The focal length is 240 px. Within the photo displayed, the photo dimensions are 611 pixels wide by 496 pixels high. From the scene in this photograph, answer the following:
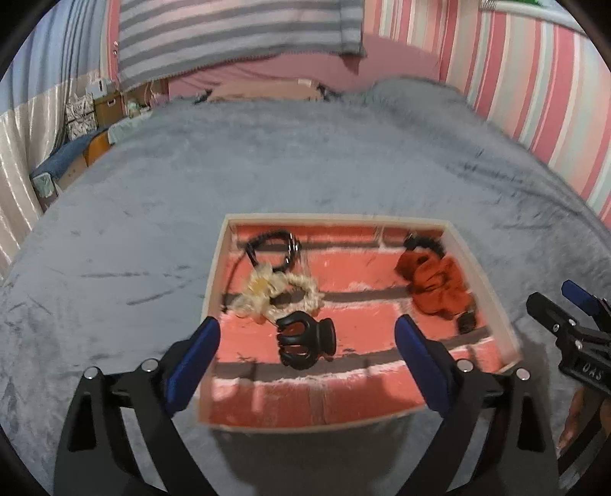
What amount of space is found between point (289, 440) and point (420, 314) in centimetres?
19.3

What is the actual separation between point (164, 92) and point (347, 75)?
4.288 feet

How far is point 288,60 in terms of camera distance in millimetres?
1170

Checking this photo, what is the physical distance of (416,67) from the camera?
120.7 centimetres

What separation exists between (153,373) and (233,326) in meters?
0.16

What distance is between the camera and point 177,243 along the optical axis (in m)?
0.29

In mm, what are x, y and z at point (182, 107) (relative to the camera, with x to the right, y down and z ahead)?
(-638, -732, 924)

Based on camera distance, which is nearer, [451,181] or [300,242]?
[300,242]

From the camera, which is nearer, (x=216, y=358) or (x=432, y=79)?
(x=216, y=358)

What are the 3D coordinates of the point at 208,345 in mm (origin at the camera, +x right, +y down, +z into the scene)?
(-44, 43, 94)

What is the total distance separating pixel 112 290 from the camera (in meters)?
0.22

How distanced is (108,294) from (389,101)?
1.40 m

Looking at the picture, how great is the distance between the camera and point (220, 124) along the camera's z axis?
0.69 meters

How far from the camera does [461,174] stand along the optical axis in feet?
1.77

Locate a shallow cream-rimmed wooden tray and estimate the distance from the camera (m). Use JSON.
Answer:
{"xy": [474, 263], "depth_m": 0.270}

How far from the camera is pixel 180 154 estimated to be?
0.51 meters

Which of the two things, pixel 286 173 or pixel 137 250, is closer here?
pixel 137 250

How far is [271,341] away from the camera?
209 millimetres
